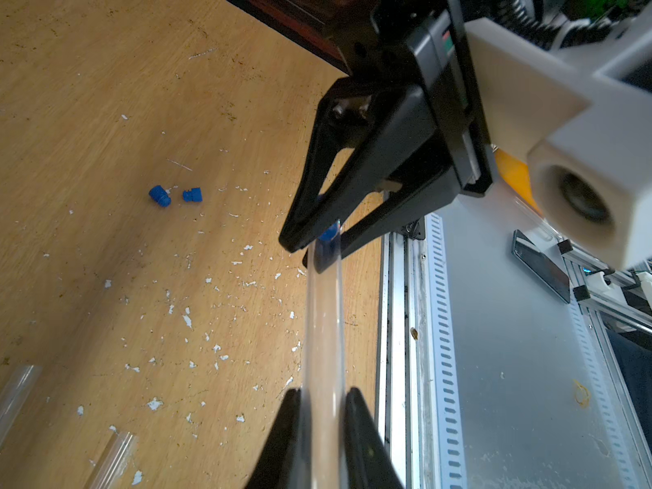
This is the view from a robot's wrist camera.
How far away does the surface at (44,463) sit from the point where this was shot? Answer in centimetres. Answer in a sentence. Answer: The camera sees the surface at (44,463) at a depth of 20.0cm.
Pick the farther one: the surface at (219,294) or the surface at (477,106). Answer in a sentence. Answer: In terms of distance to the camera, between the surface at (219,294) and the surface at (477,106) the larger belongs to the surface at (219,294).
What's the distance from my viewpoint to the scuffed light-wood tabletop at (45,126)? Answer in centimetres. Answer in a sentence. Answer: From where the picture was taken, the scuffed light-wood tabletop at (45,126) is about 29.8cm away.
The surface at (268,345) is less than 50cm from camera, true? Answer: yes
